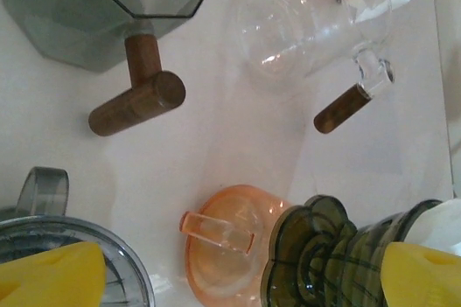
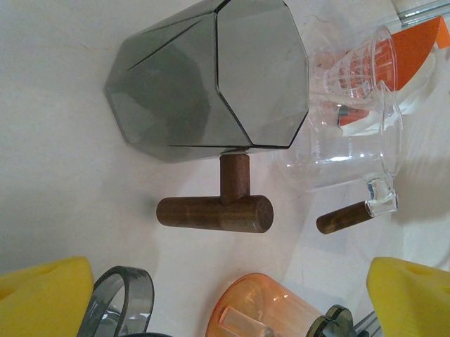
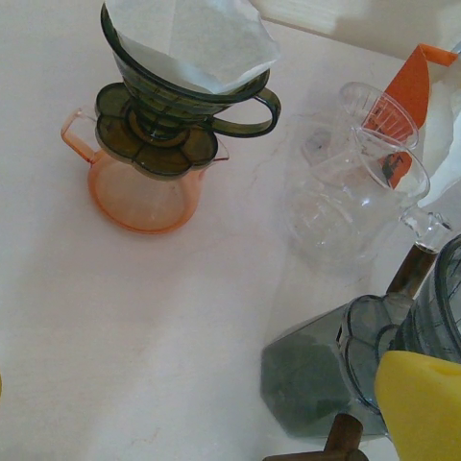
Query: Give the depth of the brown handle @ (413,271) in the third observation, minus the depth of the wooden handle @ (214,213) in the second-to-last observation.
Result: 180 mm
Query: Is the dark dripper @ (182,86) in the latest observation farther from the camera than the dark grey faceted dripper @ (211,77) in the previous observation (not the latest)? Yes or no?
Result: Yes
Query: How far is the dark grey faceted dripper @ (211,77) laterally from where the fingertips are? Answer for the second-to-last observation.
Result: 8 mm left
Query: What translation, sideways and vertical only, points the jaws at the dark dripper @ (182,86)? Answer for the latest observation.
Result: 3 mm left; 54 mm up
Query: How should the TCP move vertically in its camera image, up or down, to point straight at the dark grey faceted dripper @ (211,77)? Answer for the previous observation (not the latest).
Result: Up
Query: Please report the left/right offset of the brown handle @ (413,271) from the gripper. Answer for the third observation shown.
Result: 201 mm right
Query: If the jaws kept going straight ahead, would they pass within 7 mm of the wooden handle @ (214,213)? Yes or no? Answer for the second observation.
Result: No
